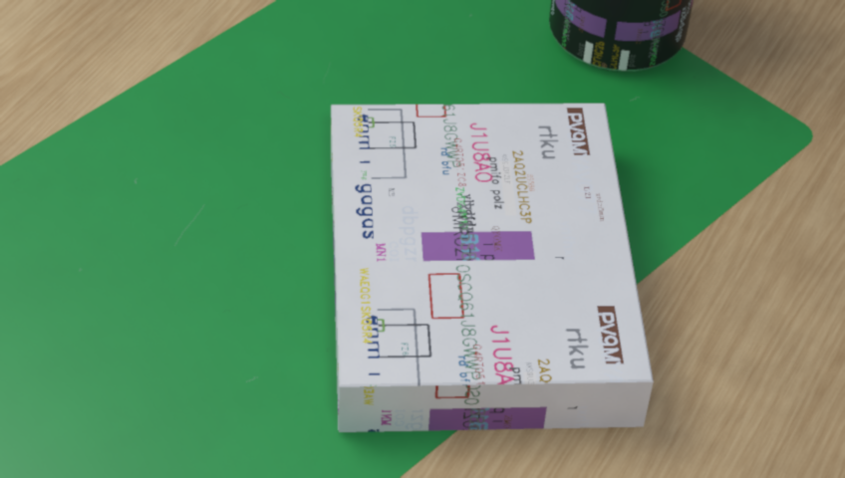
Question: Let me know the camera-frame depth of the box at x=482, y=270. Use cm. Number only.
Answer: 82.2

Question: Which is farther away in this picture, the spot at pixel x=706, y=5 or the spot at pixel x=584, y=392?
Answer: spot at pixel x=706, y=5

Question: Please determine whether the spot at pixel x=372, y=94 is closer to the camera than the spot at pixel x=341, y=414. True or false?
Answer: False.

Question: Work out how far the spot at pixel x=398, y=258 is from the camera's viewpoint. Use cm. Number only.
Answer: 82.5

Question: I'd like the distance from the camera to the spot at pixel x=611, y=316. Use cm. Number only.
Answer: 80.7

